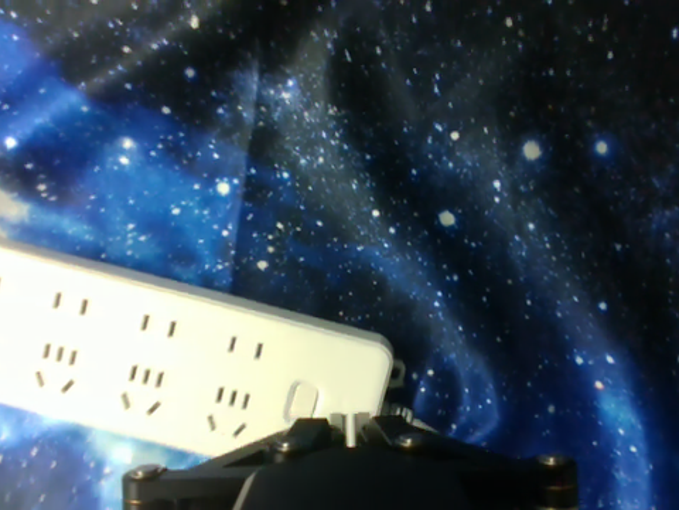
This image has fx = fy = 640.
(1) Point <548, 21> — depth? Use a full sentence.
Solution: The camera's distance to point <548, 21> comes out to 12.1 inches.
(2) Is the camera more than 9 inches away from the button @ <304, 401>? Reply YES or NO.
Solution: YES
(3) Let me know the depth of point <23, 488>. Use a full sentence.
Solution: The depth of point <23, 488> is 13.6 inches.
(4) How far off is point <307, 208> from whoever took this picture? Use a full sentence.
Solution: The camera depth at point <307, 208> is 12.7 inches.
(5) Work out how far point <116, 398> is from the camera's viewpoint. Use a full sentence.
Solution: Point <116, 398> lies at roughly 12.2 inches from the camera.
